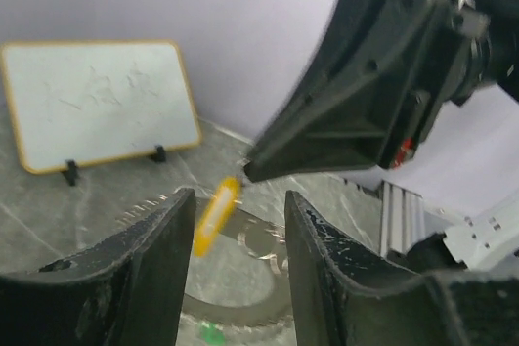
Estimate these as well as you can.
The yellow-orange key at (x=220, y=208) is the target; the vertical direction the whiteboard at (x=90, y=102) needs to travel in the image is down.
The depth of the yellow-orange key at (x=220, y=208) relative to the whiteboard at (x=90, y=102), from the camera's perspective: closer.
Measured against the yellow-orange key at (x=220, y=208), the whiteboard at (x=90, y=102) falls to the left in the image.
